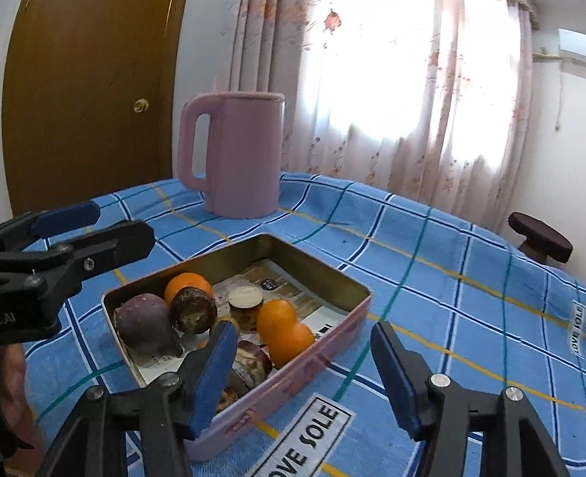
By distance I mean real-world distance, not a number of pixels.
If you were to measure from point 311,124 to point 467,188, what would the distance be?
1303 mm

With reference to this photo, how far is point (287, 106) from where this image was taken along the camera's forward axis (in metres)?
0.99

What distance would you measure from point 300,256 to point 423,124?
1.29 metres

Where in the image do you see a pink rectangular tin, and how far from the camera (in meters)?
[335, 330], 0.188 meters

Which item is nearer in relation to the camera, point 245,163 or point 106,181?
point 245,163

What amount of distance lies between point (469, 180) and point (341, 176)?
3.519 ft

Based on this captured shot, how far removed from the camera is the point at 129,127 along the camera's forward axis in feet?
2.81

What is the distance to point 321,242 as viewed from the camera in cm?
40.2

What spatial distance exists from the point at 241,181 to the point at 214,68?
66.2 centimetres

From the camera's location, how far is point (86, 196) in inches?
33.28

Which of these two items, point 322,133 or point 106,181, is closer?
point 106,181

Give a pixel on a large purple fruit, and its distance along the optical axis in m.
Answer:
[145, 322], 0.175 m

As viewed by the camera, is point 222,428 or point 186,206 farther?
point 186,206

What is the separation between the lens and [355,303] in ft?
0.82

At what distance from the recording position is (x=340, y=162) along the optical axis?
1.22 metres

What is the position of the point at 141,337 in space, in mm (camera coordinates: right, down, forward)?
(-117, 74, 173)

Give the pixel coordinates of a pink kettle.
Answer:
[237, 155]

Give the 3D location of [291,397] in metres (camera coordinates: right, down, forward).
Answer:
(-0.002, 0.118, 0.176)

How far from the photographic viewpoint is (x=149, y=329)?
17.6 centimetres

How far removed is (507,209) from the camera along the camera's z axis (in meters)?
1.81
